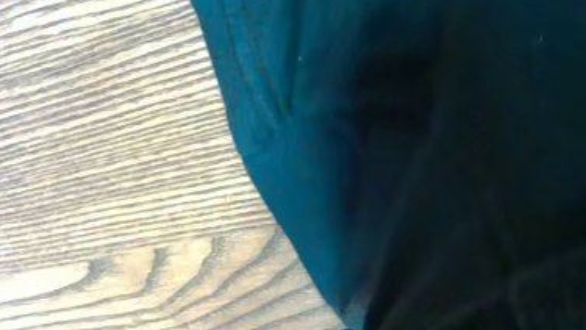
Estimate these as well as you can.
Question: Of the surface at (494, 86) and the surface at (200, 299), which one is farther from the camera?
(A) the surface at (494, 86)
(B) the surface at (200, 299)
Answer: B

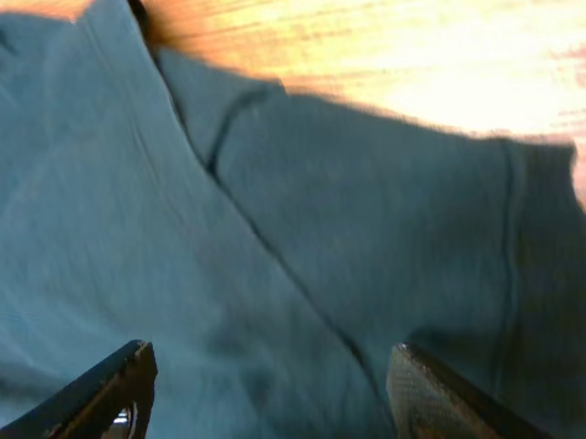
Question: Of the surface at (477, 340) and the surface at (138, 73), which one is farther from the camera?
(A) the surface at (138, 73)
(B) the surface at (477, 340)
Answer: A

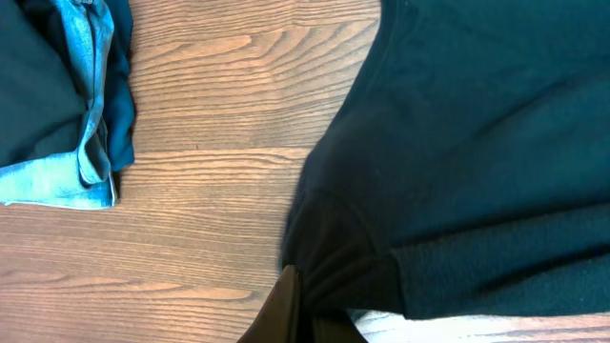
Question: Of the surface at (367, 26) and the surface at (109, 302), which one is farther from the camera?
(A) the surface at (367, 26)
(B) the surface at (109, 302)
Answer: B

